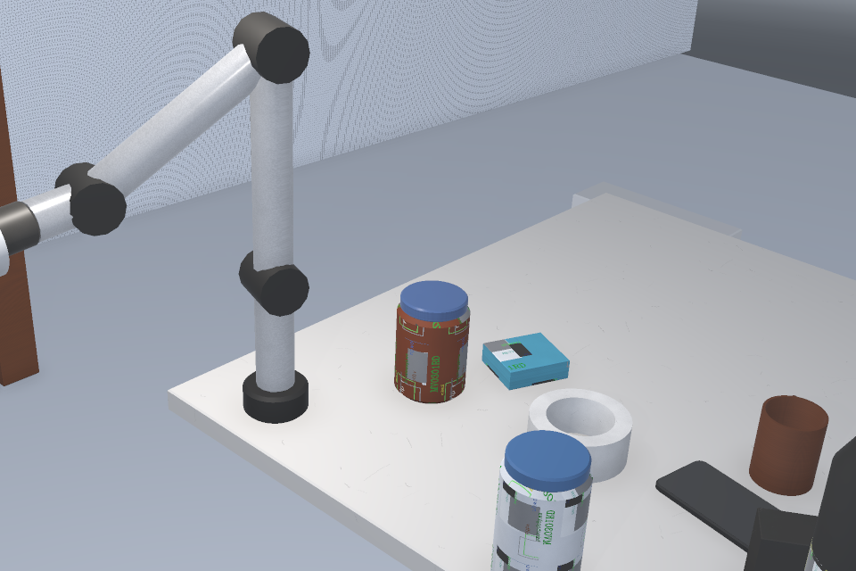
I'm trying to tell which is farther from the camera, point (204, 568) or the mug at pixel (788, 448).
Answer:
Point (204, 568)
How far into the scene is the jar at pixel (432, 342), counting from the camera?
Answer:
4.3 ft
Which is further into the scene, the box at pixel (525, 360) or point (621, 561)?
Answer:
The box at pixel (525, 360)
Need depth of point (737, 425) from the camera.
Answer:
4.4 ft
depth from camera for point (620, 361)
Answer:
4.8 ft
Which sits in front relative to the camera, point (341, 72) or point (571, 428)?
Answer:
Point (571, 428)
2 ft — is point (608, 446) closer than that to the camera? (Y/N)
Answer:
N
